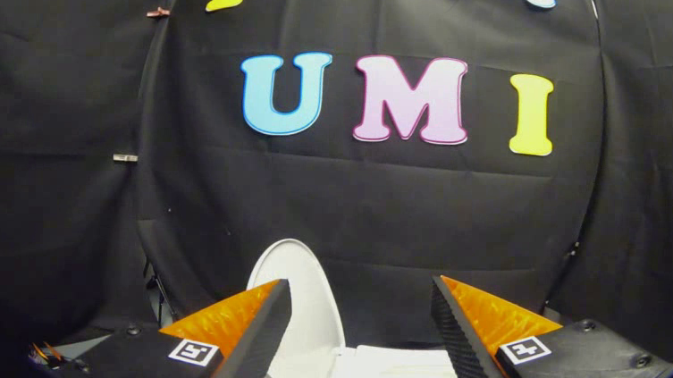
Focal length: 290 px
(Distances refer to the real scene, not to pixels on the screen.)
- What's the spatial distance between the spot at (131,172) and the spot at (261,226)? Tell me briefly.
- About 66.7 cm, straight-line.
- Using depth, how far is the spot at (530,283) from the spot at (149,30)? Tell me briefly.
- Approximately 207.3 cm.
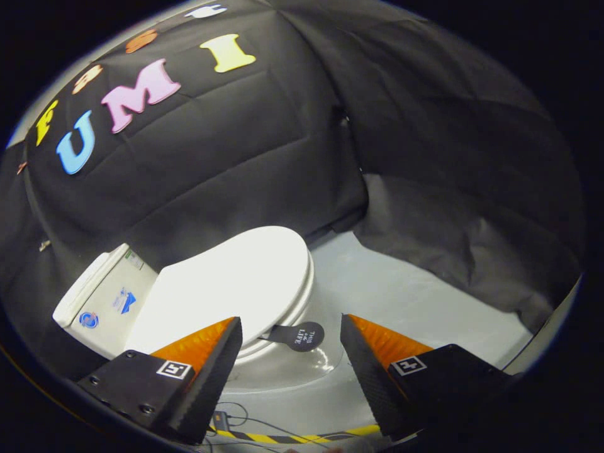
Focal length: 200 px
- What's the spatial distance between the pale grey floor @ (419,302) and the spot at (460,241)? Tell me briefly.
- About 29.1 cm, straight-line.
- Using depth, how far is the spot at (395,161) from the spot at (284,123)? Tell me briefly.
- Approximately 48.4 cm.
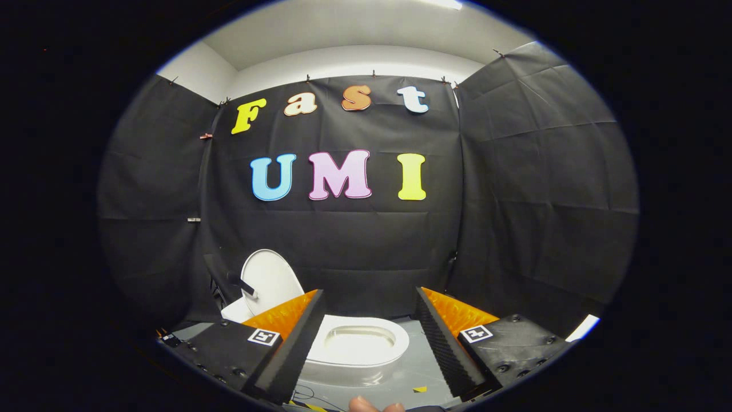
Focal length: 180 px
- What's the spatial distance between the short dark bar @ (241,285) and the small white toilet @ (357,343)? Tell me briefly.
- About 59.8 cm, straight-line.
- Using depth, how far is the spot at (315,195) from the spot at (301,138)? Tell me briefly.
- Approximately 45.0 cm.
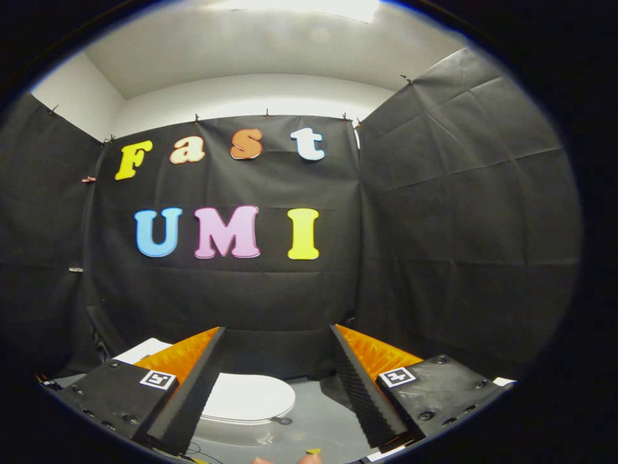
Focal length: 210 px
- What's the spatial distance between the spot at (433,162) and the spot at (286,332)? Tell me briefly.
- About 126.8 cm, straight-line.
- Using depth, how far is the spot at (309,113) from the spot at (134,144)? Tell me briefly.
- Approximately 138.5 cm.
